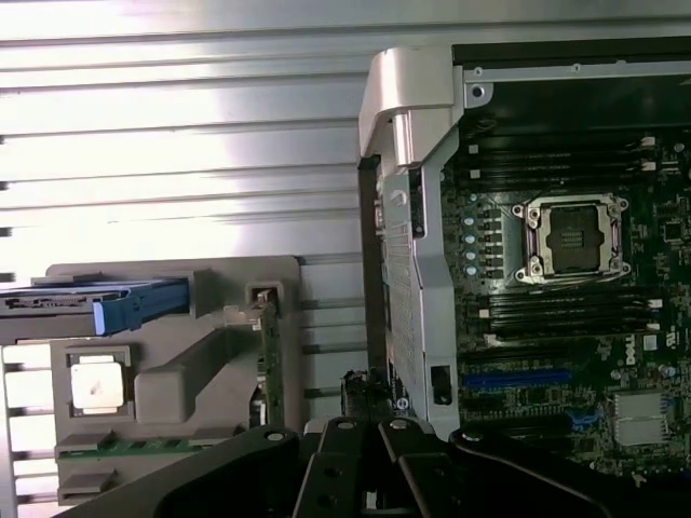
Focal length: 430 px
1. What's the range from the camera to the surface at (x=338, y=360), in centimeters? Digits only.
38.2
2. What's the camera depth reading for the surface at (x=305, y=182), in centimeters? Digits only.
37.5
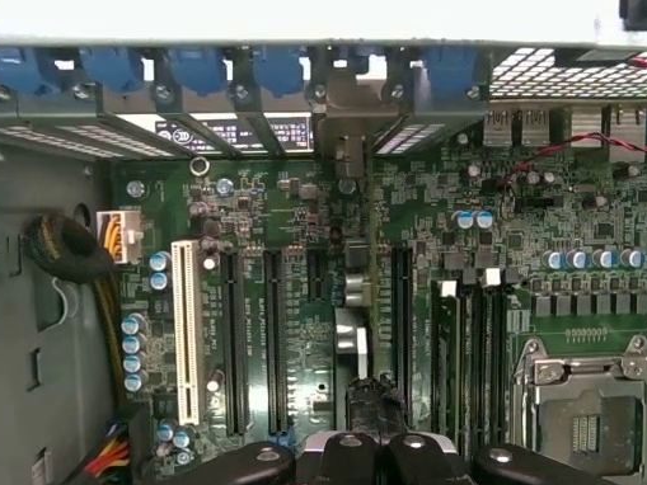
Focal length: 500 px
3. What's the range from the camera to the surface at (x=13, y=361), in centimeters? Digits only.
17.4
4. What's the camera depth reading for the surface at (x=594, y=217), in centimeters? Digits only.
24.4
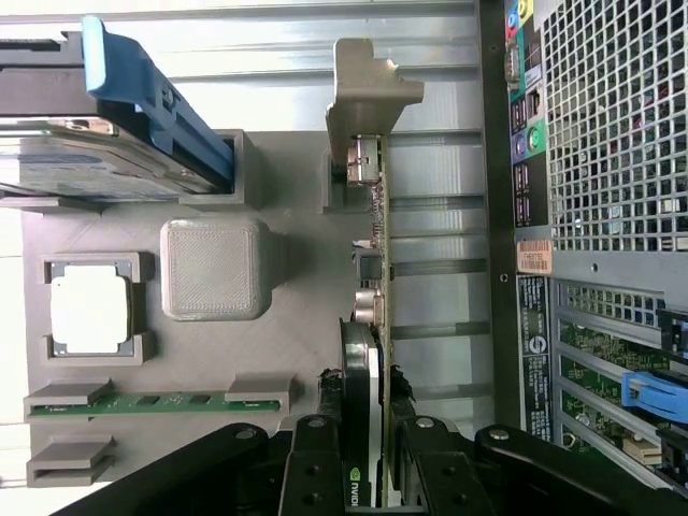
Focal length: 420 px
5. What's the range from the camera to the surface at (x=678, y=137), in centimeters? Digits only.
13.0
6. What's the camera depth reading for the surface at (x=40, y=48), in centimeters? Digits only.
10.3
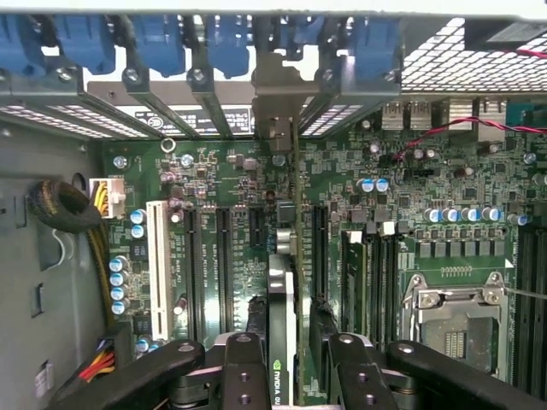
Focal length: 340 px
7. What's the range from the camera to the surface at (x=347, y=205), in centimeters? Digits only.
22.1
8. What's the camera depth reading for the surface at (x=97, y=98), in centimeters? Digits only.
11.3
